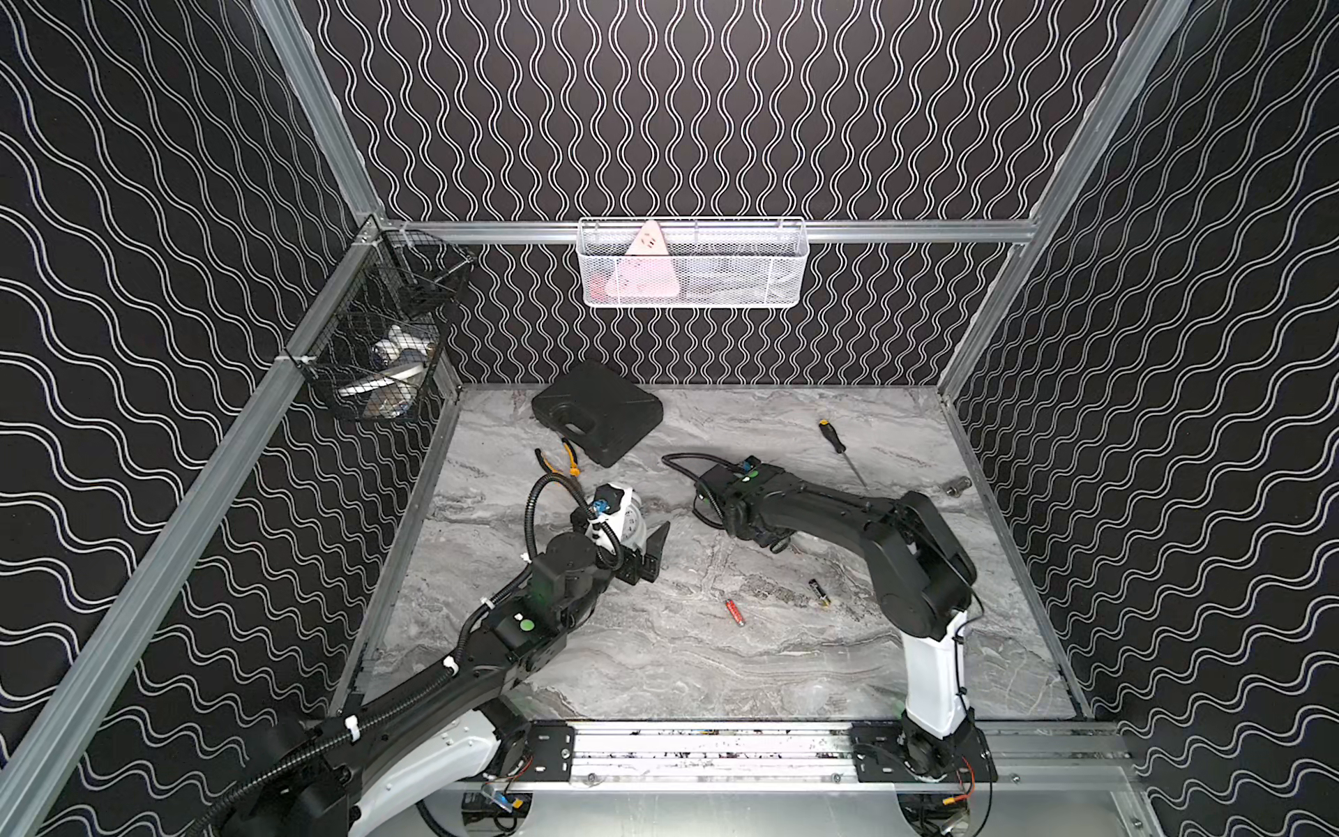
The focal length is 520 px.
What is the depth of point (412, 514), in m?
1.071
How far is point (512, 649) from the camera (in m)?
0.569
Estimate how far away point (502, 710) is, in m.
0.674
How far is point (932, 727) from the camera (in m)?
0.641
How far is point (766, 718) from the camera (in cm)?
79.5
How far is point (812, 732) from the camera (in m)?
0.791
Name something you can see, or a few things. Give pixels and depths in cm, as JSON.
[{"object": "black gold AA battery", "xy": [824, 600], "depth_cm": 90.1}]
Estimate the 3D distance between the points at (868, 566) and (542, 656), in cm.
37.0
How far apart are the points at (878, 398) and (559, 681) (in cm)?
90.6
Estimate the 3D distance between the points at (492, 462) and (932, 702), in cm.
88.9
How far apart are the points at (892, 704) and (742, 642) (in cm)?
24.4
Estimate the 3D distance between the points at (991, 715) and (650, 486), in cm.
68.2
